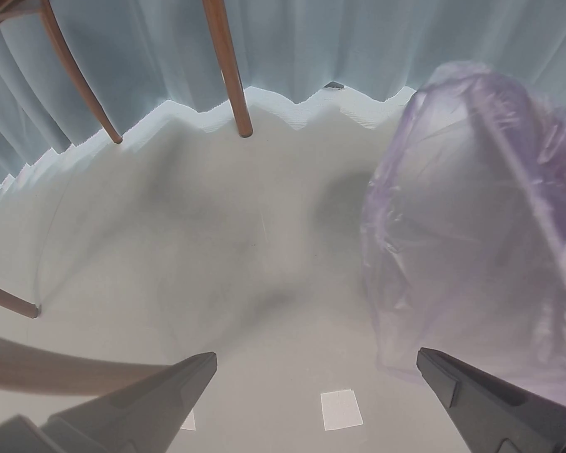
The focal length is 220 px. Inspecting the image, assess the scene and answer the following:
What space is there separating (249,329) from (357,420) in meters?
0.175

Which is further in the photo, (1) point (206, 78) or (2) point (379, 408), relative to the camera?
(1) point (206, 78)

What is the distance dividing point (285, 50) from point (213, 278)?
16.26 inches

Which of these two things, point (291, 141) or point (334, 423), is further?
point (291, 141)

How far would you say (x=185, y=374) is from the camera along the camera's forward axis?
6.9 cm

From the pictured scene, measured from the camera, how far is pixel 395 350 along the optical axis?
0.732 feet

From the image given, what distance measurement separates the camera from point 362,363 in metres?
0.222

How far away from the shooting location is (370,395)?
0.200 metres

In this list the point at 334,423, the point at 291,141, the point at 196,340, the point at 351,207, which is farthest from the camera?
the point at 291,141

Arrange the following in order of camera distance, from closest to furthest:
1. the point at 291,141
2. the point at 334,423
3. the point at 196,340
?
the point at 334,423, the point at 196,340, the point at 291,141

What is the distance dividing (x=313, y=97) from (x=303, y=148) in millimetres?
194

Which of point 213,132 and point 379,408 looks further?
point 213,132

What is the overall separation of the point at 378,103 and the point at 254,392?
24.85 inches

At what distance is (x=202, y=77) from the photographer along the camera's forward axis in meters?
0.390

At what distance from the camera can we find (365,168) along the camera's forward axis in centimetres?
36.8

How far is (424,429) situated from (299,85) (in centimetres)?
60.1

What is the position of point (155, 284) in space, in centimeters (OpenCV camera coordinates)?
(-19.2, 8.2, 29.6)

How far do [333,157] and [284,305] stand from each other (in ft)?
0.894

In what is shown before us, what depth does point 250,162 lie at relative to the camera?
392mm

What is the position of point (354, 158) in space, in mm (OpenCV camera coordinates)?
(130, -129, 381)

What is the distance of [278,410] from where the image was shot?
0.669 ft

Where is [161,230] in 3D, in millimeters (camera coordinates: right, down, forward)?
(-201, 4, 339)

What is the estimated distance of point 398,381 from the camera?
20.3 cm
